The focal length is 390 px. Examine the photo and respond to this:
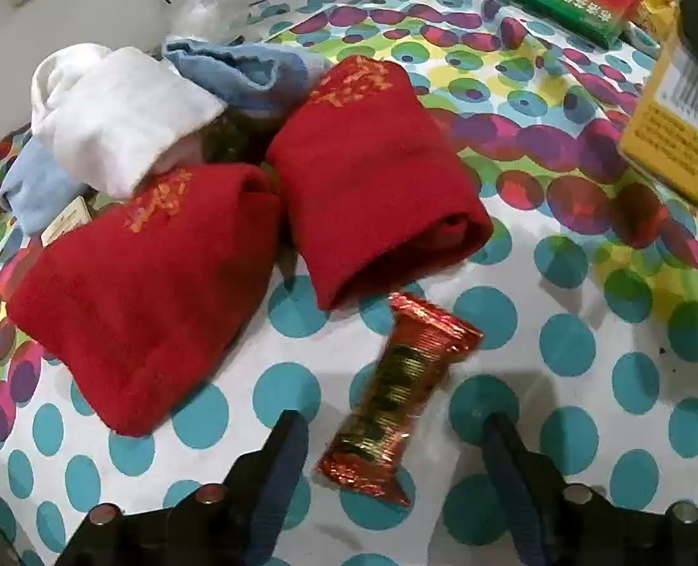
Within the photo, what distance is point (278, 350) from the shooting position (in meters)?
0.133

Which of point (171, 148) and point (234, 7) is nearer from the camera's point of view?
point (171, 148)

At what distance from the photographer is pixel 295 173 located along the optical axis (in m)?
0.129

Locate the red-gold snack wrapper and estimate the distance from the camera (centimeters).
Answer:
(401,399), 11.2 centimeters

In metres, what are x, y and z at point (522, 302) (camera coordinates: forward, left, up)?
(0.131, -0.063, -0.006)

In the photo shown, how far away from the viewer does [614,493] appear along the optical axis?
0.316ft

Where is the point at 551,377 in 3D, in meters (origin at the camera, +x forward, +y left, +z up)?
(0.118, -0.070, -0.033)

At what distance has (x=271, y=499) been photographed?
0.080 m

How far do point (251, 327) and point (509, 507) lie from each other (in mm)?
104

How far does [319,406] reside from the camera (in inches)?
4.84

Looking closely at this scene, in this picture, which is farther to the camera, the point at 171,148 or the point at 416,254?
the point at 416,254

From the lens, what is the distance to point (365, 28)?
224mm

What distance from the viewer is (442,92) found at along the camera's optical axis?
18.7cm

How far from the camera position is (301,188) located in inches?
5.01

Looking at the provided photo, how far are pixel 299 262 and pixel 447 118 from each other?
10.4 centimetres

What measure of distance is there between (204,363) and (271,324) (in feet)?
0.093

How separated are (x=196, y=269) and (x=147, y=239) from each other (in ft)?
0.056

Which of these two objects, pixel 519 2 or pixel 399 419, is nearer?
pixel 399 419
